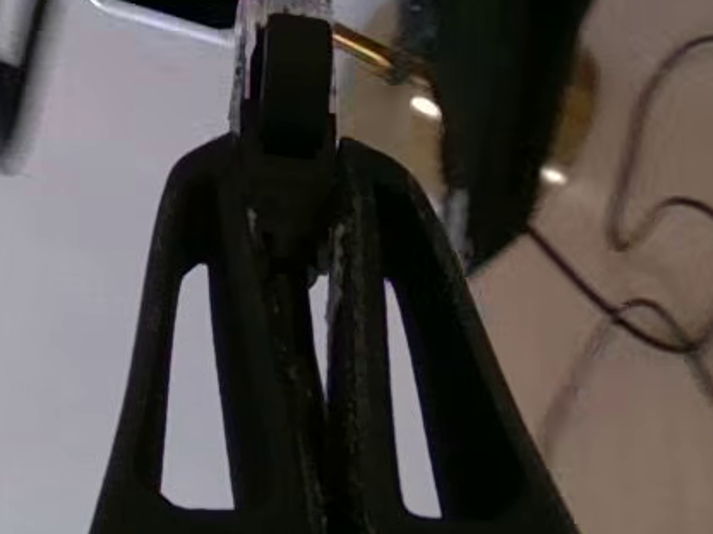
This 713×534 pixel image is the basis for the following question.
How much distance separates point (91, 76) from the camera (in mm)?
610

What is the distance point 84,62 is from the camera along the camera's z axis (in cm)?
61.2

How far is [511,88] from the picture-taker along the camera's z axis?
17.8 cm

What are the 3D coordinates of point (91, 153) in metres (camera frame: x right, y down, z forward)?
(-0.144, -0.061, 0.583)

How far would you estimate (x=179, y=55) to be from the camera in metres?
0.660

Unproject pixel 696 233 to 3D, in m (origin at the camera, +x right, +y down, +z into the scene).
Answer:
(0.150, -0.016, 0.539)

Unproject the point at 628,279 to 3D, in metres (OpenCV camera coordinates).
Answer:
(0.125, 0.005, 0.563)

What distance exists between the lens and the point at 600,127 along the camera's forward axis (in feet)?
2.072

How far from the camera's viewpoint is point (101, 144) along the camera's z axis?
589 millimetres

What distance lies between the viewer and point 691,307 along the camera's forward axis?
52.2 centimetres

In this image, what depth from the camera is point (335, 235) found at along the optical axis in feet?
0.372

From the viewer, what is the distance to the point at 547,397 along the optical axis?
0.582m
